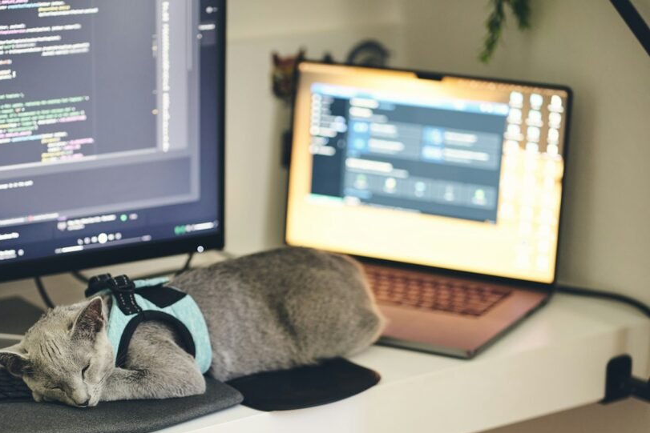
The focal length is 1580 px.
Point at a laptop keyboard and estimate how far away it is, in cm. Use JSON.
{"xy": [435, 294], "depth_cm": 172.3}
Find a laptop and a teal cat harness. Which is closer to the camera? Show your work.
Laptop: pixel (431, 194), depth ≈ 176.7 cm
Teal cat harness: pixel (151, 310), depth ≈ 146.7 cm
Depths: 146.7 < 176.7
Closer: teal cat harness
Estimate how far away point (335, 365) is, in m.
1.560
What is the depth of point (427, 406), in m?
1.556
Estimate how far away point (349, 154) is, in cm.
179.6
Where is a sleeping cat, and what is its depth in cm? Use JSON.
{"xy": [233, 316], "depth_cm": 152.7}
